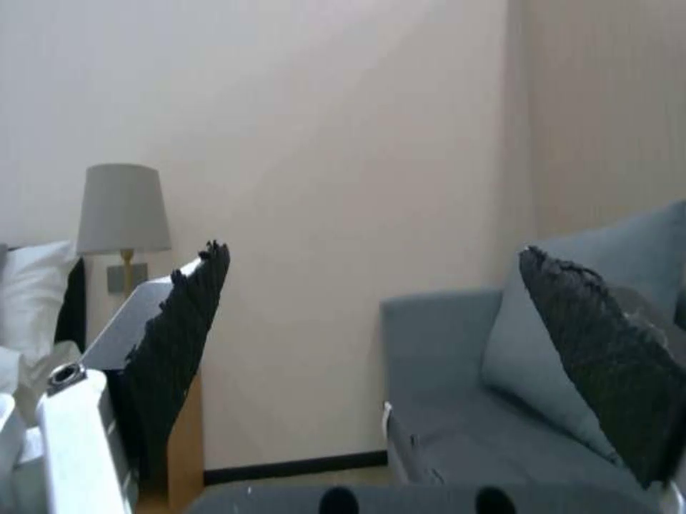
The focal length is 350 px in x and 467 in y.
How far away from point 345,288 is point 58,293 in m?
1.178

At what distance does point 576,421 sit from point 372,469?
35.58 inches

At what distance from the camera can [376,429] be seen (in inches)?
62.09

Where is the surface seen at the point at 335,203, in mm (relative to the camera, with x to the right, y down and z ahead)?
(-37, -190, 1602)

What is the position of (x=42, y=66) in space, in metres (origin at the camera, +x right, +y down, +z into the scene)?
(-1.330, -0.636, 1.526)

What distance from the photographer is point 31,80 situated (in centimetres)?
152.4

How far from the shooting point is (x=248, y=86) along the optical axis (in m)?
1.580

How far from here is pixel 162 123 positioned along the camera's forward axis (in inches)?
61.40

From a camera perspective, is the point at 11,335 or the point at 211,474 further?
the point at 211,474

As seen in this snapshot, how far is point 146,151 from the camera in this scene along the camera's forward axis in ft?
5.105

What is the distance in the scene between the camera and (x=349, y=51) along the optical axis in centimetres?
160.4

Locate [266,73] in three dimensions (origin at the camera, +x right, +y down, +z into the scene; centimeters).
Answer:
(-35.1, -63.6, 158.4)

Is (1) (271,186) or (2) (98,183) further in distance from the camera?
(1) (271,186)

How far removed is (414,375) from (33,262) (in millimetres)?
1566

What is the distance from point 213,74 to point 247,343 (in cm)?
92.8

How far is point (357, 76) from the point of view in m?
1.607

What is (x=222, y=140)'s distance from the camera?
157.5cm

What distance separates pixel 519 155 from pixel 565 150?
23.8 centimetres

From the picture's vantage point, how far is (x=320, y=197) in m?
1.599

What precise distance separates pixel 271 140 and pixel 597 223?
53.03 inches
